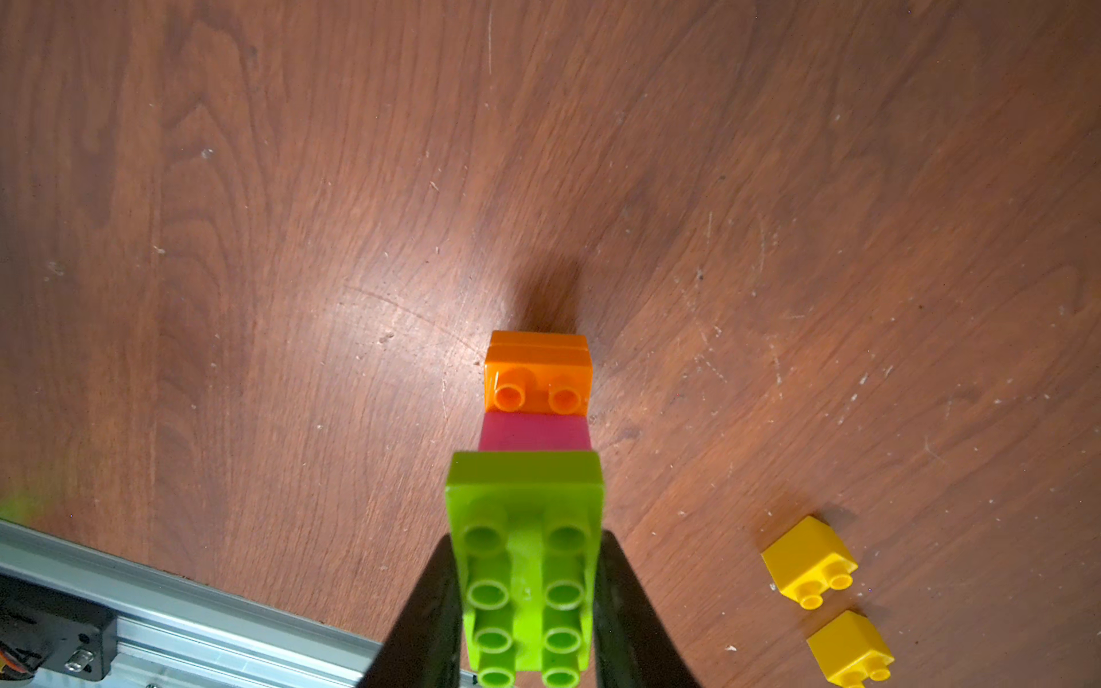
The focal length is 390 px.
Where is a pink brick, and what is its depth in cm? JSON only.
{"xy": [533, 434], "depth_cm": 10.9}
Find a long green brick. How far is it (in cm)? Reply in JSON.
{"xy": [527, 565], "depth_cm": 8.1}
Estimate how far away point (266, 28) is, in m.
0.12
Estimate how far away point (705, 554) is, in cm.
19.9
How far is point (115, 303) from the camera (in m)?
0.16
